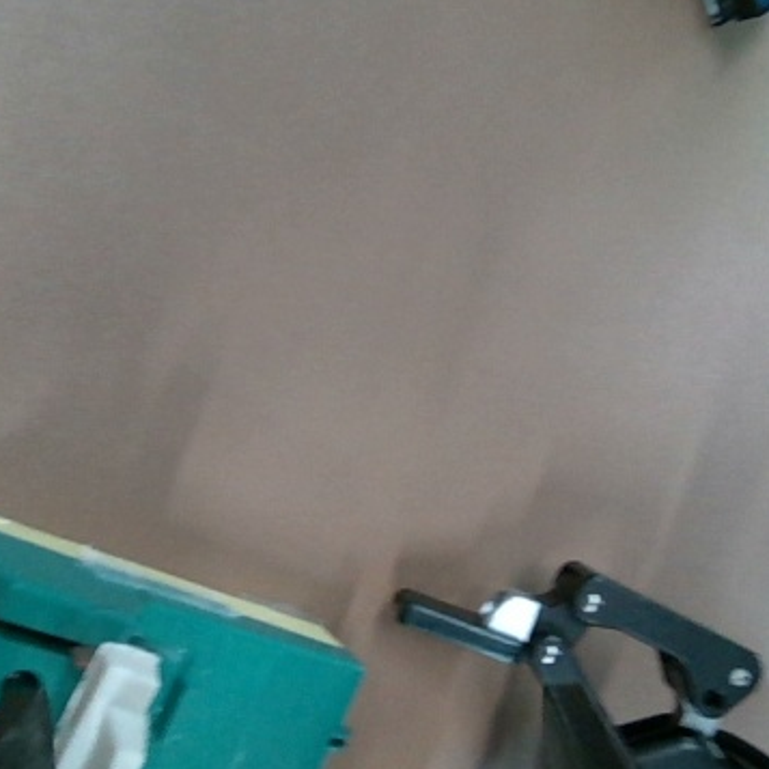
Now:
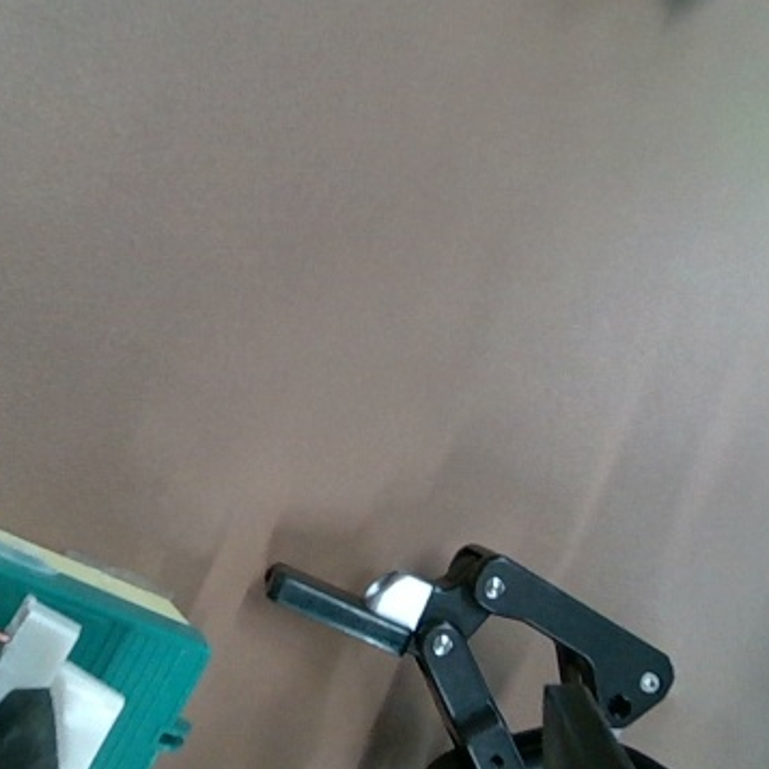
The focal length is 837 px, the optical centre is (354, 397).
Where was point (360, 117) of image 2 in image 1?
[450, 204]
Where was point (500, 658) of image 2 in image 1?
[603, 654]
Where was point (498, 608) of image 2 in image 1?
[597, 620]
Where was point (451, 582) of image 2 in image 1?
[555, 599]
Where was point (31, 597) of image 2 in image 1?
[229, 639]
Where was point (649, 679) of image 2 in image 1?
[739, 674]
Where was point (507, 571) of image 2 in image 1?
[603, 588]
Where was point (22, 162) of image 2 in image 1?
[184, 287]
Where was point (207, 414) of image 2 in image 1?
[341, 470]
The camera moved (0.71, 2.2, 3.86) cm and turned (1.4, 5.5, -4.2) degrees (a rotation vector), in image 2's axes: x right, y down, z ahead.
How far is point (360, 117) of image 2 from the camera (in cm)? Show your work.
In image 1: (450, 204)
Lens distortion: small
Without the rotation = (450, 204) rotated by (-1.4, -5.5, 4.2) degrees = (382, 231)
Disparity in y = 231 - 117 = 114 px
Pixels from centre = 231 - 397 = -166 px
Depth = (focal length * move down - pixels from centre * move ahead) / disparity = (837 * 2.2 - (-166) * 3.86) / 114 = (1841.4 - (-640.76)) / 114 = 2482.16 / 114 = 21.8 cm
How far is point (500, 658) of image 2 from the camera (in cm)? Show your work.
In image 1: (603, 654)
Lens distortion: small
Without the rotation = (603, 654) rotated by (-1.4, -5.5, 4.2) degrees = (500, 685)
Disparity in y = 685 - 658 = 27 px
Pixels from centre = 685 - 397 = 288 px
Depth = (focal length * move down - pixels from centre * move ahead) / disparity = (837 * 2.2 - 288 * 3.86) / 27 = (1841.4 - 1111.68) / 27 = 729.72 / 27 = 27.0 cm
